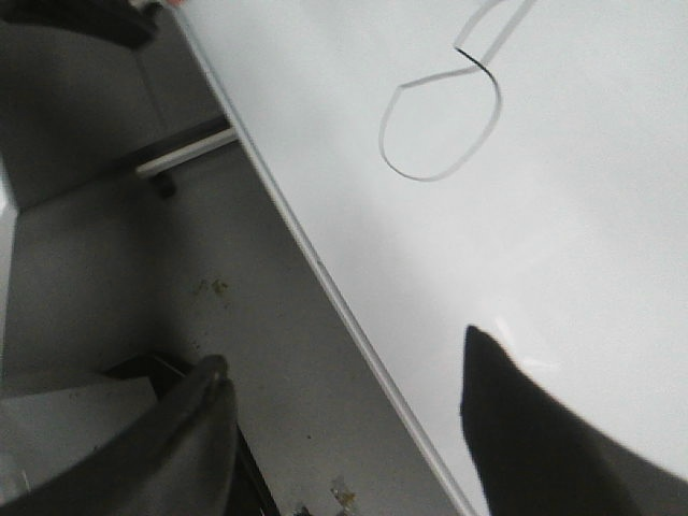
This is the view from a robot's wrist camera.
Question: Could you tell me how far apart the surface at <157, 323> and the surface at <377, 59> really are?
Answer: 37.9 inches.

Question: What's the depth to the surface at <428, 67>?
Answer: 16.8 inches.

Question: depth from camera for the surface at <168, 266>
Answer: 50.9 inches.

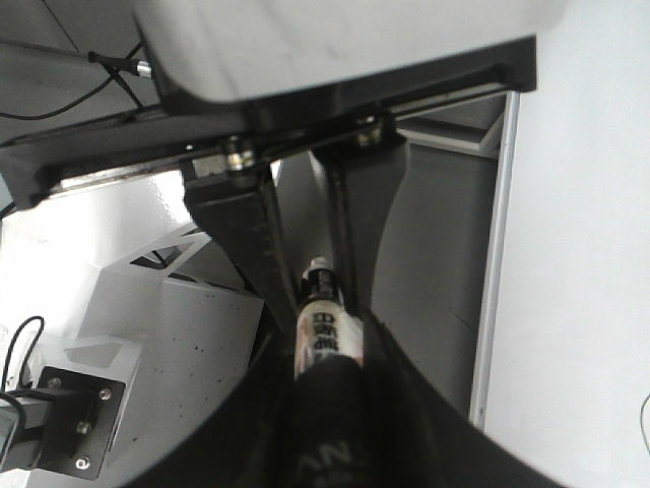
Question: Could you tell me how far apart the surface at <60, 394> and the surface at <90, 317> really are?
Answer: 6.5 inches.

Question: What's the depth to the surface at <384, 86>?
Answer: 4.8 inches.

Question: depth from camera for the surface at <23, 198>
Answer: 4.9 inches.

